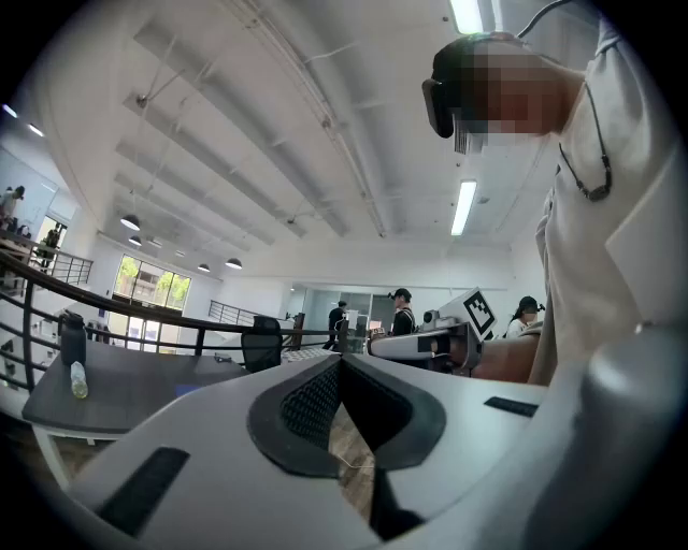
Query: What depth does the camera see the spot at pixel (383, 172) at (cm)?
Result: 243 cm.
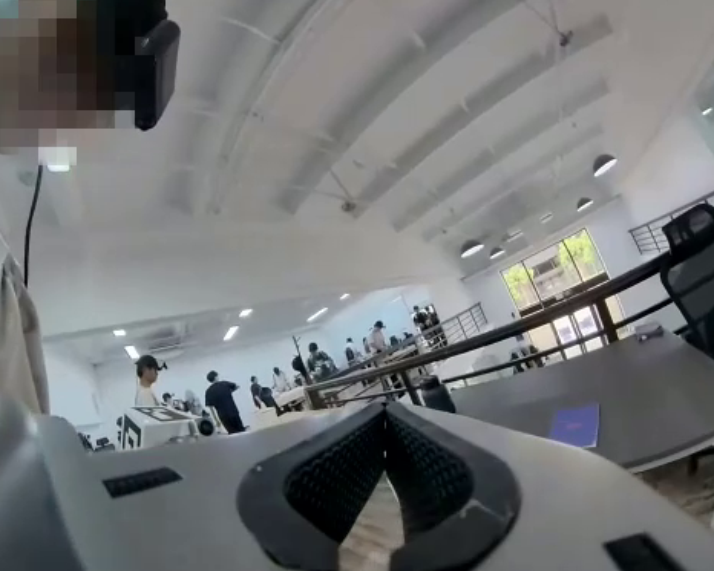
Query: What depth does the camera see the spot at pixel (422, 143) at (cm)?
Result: 350 cm.
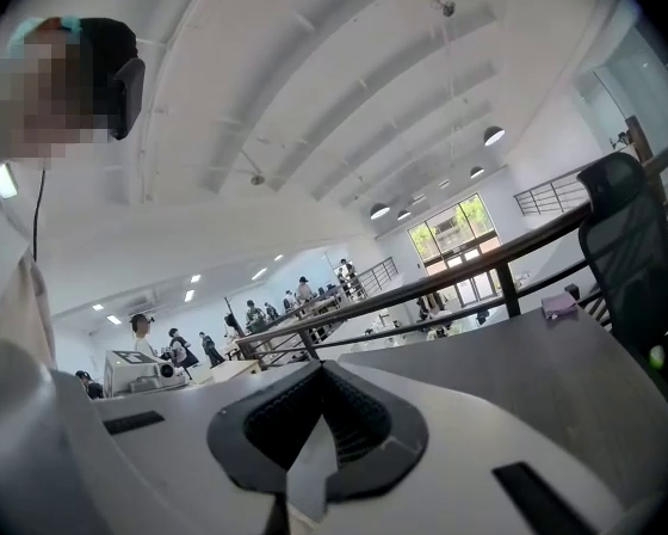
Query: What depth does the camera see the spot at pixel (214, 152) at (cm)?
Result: 223 cm.
